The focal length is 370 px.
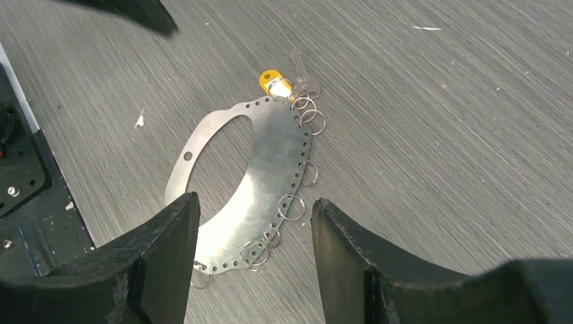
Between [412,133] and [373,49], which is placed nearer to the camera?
[412,133]

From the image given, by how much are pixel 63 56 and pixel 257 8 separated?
23.6 cm

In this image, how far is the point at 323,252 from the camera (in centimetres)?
11.9

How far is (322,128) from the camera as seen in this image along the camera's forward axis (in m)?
0.34

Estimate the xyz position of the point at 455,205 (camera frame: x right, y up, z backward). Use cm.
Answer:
(13.3, -3.5, -29.9)

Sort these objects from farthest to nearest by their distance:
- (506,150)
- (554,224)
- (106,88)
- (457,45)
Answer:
(106,88) > (457,45) > (506,150) > (554,224)

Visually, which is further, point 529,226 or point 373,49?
point 373,49

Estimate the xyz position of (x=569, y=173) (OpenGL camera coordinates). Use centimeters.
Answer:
(21.6, -0.9, -29.3)

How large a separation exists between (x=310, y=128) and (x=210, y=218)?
0.12 metres

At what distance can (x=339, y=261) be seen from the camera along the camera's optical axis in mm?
98

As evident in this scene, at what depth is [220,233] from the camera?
320 mm

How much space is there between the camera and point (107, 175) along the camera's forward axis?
35.4cm

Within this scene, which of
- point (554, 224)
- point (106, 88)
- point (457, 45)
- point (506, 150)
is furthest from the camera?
point (106, 88)

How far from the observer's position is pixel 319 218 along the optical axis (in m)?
0.13

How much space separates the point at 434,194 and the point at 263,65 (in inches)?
7.77

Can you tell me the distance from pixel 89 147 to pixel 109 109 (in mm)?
46

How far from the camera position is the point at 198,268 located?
1.029 feet

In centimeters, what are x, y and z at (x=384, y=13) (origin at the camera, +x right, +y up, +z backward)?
(9.5, 14.4, -35.9)

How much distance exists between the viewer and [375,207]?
307 millimetres

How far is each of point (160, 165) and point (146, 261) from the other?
0.28 m

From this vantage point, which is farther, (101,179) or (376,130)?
(101,179)

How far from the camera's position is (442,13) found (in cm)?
35.0

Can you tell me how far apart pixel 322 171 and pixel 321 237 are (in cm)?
20.3
